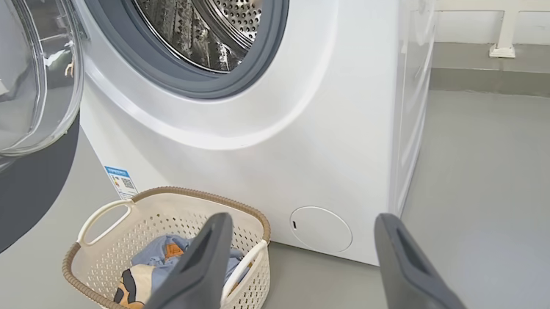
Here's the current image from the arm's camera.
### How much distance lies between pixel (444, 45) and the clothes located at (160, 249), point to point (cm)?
109.3 centimeters

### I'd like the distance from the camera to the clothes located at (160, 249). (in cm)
65.1 centimeters

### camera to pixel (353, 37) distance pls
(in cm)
38.8 centimeters

